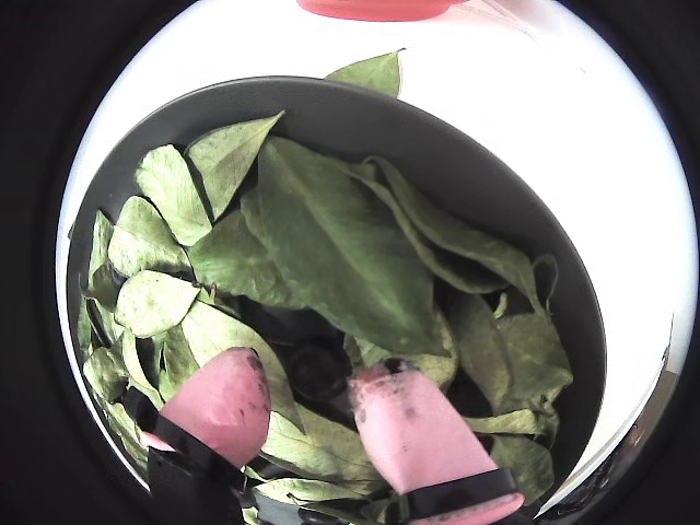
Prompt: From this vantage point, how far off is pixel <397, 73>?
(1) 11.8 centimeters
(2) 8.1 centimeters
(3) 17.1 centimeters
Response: 1

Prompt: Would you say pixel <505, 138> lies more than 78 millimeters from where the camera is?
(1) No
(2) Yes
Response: 2

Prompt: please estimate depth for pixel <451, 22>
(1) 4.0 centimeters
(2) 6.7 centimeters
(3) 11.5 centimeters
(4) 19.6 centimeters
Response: 3

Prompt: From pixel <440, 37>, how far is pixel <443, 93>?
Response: 1.2 centimeters

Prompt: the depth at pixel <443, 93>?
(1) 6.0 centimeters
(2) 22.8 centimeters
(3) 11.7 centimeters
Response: 3

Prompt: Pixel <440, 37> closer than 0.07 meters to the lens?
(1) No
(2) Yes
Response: 1

